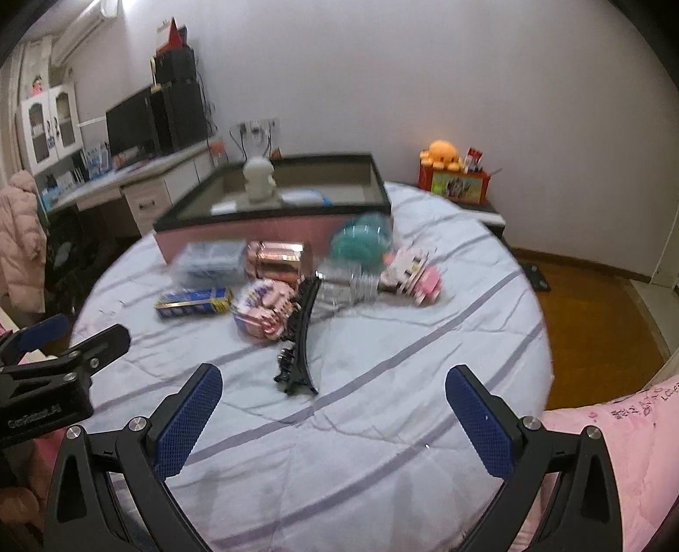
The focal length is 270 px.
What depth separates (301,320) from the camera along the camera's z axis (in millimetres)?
189

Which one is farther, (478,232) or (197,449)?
(478,232)

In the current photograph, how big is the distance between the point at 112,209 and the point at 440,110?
255.5 centimetres

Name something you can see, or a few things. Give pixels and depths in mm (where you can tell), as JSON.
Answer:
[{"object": "blue box", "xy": [193, 300], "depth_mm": 219}, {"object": "pink coat", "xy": [20, 236]}, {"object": "pink block toy", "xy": [263, 308], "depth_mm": 202}, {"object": "black hair clip", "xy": [298, 337], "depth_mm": 181}, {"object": "teal ball", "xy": [361, 241], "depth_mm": 245}, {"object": "rose-gold tin", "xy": [279, 258], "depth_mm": 229}]

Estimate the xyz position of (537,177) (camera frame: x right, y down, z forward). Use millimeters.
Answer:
(1153, -594, 1167)

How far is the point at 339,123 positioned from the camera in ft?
3.952

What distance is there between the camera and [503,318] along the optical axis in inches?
8.01

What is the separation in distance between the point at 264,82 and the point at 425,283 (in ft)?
4.607

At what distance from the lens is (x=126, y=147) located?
1.142 meters

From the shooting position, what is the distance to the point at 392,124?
117.6 centimetres

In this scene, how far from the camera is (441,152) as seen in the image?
1.048 m

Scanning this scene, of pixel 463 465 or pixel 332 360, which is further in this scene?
pixel 332 360

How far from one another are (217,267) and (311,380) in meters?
0.139

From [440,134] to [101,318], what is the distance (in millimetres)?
1457

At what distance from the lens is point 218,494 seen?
4.07 inches

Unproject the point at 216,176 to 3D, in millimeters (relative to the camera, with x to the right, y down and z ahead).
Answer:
(-220, -183, 427)

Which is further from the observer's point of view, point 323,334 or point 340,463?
point 323,334

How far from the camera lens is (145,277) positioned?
271mm
